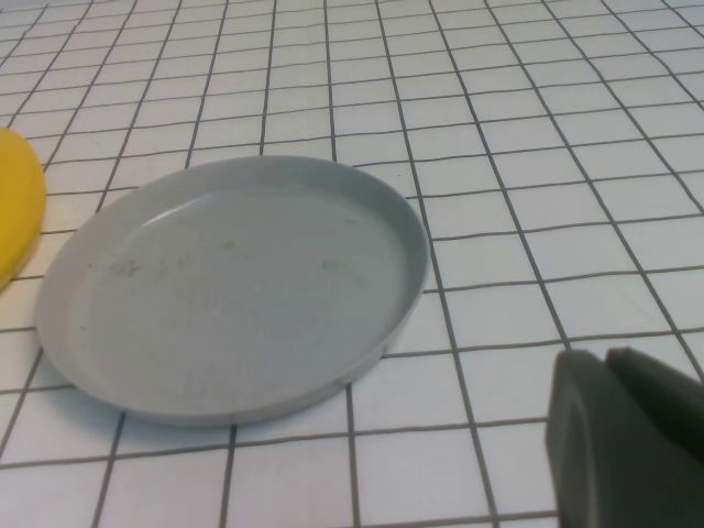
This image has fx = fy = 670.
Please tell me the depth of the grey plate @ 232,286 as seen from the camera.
33.6 cm
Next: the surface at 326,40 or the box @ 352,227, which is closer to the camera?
I can't tell, because I don't see any box.
